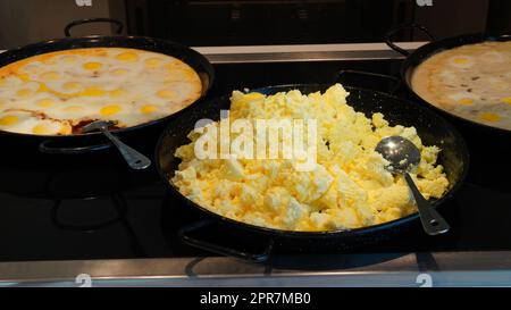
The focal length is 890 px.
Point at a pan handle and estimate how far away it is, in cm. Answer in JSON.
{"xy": [220, 248], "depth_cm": 106.5}
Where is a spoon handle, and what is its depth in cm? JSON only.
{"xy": [427, 211], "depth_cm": 108.8}
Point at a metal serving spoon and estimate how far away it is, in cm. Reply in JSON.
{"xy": [403, 166], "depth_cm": 122.1}
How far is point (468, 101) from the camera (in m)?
1.46
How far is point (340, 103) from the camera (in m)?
1.35
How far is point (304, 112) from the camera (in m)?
1.30
